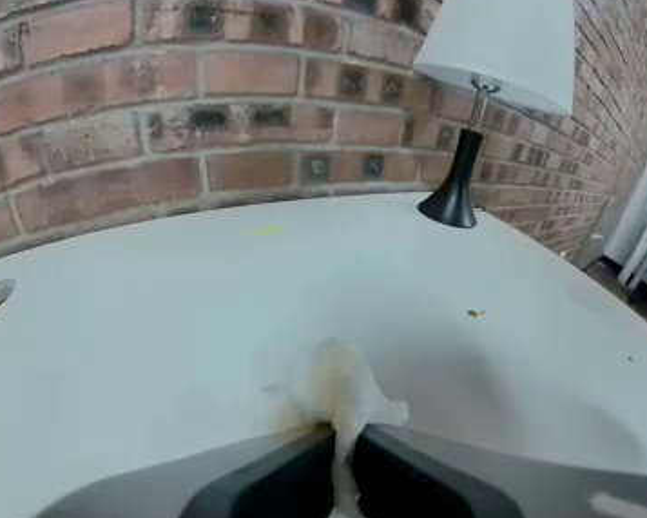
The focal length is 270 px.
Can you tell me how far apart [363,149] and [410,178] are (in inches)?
4.83

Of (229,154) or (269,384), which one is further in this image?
(229,154)

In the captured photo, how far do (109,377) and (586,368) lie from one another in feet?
1.221

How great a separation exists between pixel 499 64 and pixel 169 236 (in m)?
0.402

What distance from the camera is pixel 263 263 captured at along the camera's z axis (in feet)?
0.856

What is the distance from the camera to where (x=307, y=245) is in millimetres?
295

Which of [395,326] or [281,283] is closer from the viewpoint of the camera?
[395,326]

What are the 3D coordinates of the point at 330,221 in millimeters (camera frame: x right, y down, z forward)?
(9, -48, 349)

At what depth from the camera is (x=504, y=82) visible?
0.770ft

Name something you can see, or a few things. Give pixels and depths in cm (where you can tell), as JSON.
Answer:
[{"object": "brick wall", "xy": [107, 51]}, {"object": "smooth white table", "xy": [107, 357], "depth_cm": 15.4}]

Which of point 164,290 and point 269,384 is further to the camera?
point 164,290

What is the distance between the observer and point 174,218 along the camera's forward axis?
12.98 inches

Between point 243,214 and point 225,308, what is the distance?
0.566 feet

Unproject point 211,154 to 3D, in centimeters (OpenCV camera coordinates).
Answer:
(-13.8, -13.0, 32.1)

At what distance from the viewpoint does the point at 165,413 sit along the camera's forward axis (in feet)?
0.425

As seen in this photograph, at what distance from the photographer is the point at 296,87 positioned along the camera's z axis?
32.2 cm

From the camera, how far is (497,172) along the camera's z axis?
592 mm

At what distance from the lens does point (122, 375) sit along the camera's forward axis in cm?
14.5
